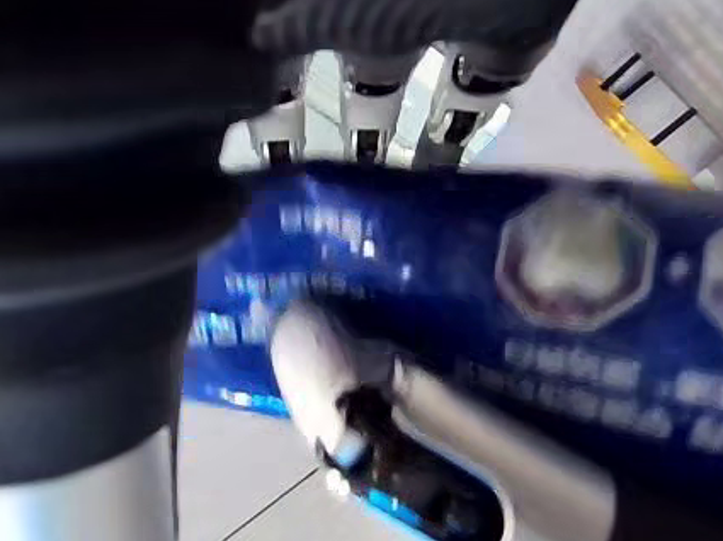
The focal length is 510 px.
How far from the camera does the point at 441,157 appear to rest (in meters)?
0.186

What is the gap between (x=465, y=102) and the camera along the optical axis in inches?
7.40

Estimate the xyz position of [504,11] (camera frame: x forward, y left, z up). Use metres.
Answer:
(0.089, -0.022, 0.041)

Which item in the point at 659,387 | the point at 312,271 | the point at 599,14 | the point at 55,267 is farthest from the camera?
the point at 599,14

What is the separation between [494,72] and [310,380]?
0.368ft

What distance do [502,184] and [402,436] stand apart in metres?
0.066

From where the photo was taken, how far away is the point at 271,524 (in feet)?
2.265

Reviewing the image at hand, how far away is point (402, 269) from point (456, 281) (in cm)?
1.6

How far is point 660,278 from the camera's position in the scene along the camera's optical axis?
0.355ft

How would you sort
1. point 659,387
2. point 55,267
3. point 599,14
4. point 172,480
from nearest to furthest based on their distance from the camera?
point 55,267
point 172,480
point 659,387
point 599,14

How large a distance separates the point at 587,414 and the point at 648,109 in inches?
20.99

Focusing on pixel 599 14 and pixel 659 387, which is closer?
pixel 659 387

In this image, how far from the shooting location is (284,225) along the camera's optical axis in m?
0.149

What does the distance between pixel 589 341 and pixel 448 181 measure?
0.050 m

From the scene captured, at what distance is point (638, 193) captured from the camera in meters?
0.114

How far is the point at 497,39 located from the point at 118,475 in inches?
3.99

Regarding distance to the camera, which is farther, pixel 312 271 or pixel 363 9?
pixel 312 271

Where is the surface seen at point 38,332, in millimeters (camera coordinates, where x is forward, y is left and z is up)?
(46, 31, -6)

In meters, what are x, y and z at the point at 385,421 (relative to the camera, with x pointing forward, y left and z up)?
(0.094, -0.004, -0.028)

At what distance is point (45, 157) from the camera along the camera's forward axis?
41 mm

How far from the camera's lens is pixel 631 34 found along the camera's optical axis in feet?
1.685

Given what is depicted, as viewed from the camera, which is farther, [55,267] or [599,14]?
[599,14]

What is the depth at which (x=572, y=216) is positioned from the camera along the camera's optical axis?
0.115 m
